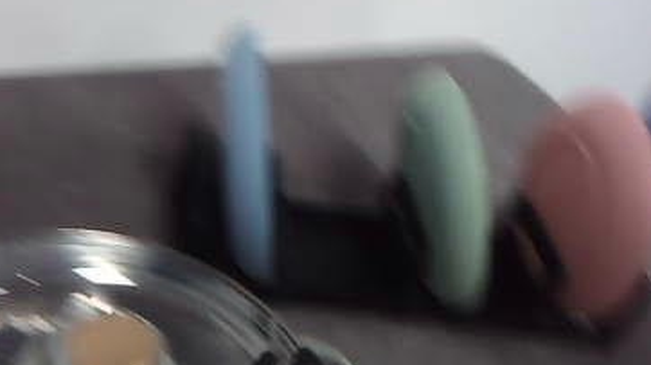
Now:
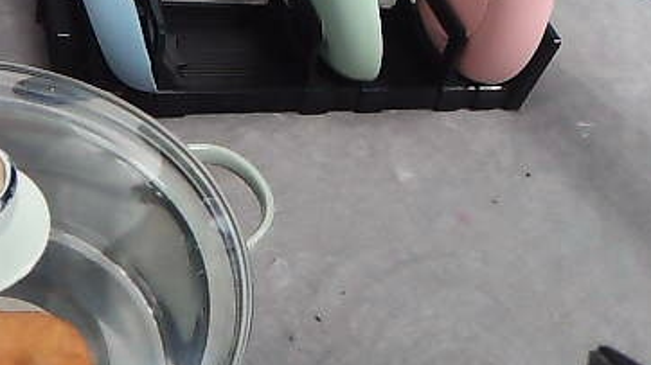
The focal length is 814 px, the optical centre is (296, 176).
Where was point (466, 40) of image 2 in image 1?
[562, 275]
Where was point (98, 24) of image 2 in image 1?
[230, 217]
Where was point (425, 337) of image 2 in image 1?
out of view
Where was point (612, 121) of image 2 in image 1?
out of view
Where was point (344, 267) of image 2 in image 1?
out of view
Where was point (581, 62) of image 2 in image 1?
out of view
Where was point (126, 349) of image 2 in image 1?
out of view
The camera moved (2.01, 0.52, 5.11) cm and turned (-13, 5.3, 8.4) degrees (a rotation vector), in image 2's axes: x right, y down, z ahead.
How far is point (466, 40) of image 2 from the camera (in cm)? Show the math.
Match in image 1: (562, 275)
Lens distortion: small
Corrected for the turn = (562, 275) rotated by (13, -5.3, -8.4) degrees = (479, 56)
Disparity in y = 56 - 40 = 16 px
Pixels from centre = 56 - 176 = -120 px
Depth = (focal length × move down - pixels from centre × move ahead) / disparity = (814 × 0.52 - (-120) × 5.11) / 16 = (423.28 - (-613.2)) / 16 = 1036.48 / 16 = 64.8 cm
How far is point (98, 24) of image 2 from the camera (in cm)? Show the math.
Match in image 1: (230, 217)
Lens distortion: small
Corrected for the turn = (230, 217) rotated by (13, -5.3, -8.4) degrees = (145, 46)
Disparity in x = 145 - 98 = 47 px
Pixels from centre = 145 - 296 = -151 px
Depth = (focal length × move right - pixels from centre × move ahead) / disparity = (814 × 2.01 - (-151) × 5.11) / 47 = (1636.14 - (-771.61)) / 47 = 2407.75 / 47 = 51.2 cm
